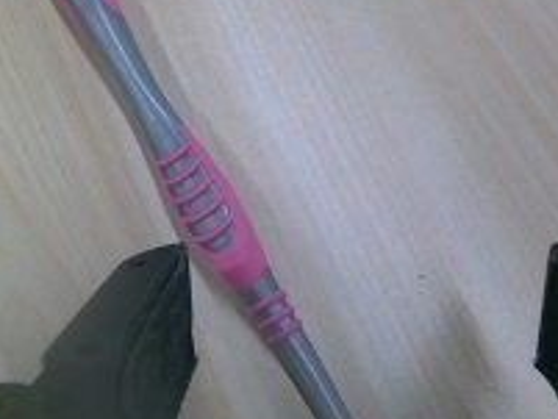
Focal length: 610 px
point x=79, y=29 observed depth = 6.0 inches
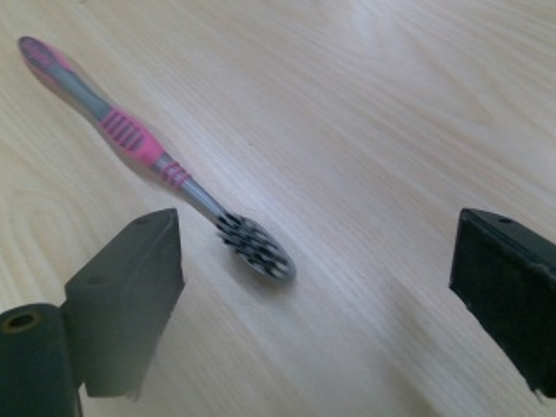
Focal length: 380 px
point x=96, y=155 observed depth = 6.3 inches
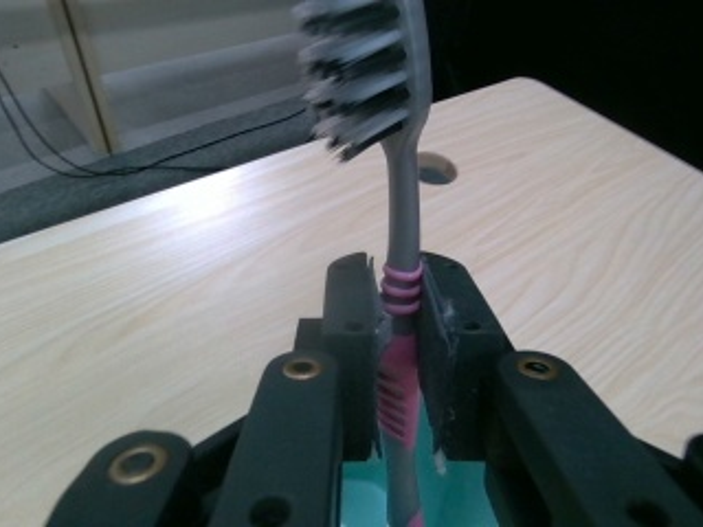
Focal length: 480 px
point x=275, y=82 observed depth = 71.2 inches
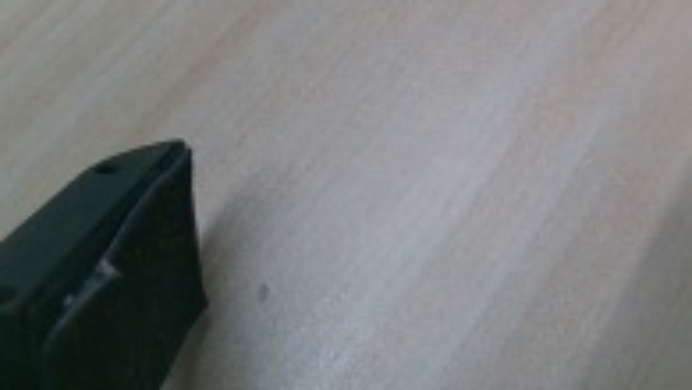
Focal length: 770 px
point x=30, y=83 observed depth = 5.0 inches
